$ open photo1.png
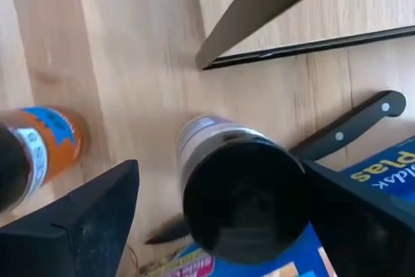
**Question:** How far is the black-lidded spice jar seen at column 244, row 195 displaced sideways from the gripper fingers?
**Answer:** I'd say 0.2 inches right.

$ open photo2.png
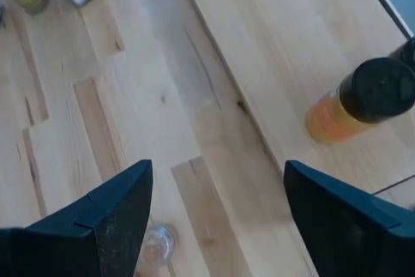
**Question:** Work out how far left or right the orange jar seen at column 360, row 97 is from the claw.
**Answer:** I'd say 4.2 inches right.

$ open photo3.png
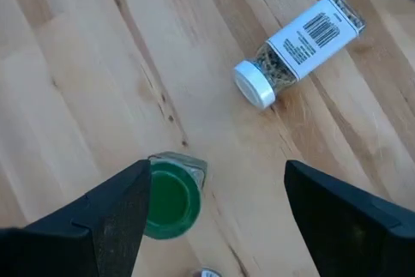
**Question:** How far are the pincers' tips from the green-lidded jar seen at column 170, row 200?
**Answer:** I'd put it at 2.3 inches.

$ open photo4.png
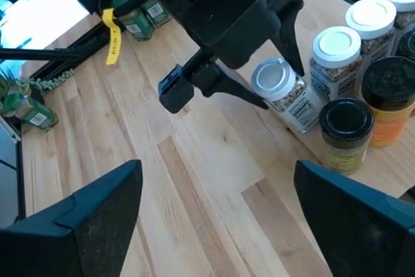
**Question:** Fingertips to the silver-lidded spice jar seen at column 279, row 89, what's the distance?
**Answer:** The fingertips are 7.5 inches from the silver-lidded spice jar seen at column 279, row 89.

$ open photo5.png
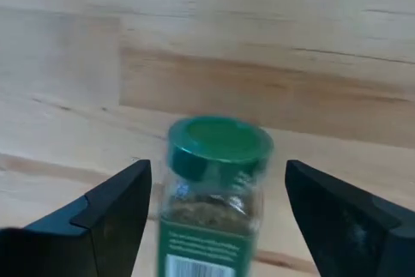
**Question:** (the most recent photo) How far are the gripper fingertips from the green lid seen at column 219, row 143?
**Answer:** The fingertips are 0.5 inches from the green lid seen at column 219, row 143.

